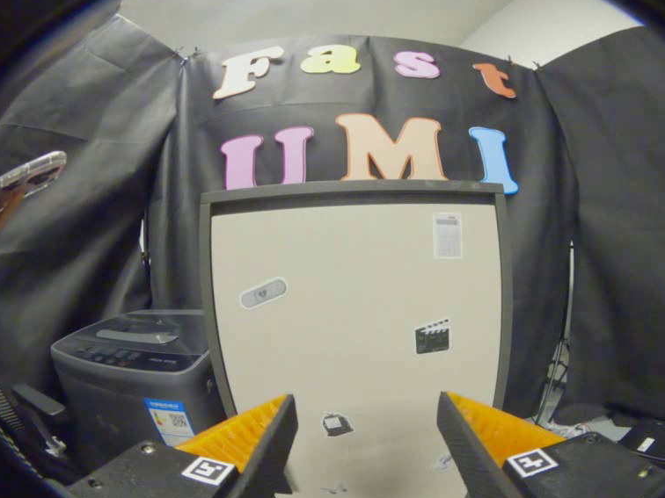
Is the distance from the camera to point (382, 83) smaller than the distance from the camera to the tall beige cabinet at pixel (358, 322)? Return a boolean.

false

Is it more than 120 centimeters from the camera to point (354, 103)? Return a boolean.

false

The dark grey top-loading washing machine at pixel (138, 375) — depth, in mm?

about 305 millimeters

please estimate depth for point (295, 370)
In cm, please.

about 29.4 centimeters

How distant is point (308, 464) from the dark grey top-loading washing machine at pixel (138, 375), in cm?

about 27.6 centimeters

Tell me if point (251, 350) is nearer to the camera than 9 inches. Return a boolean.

false

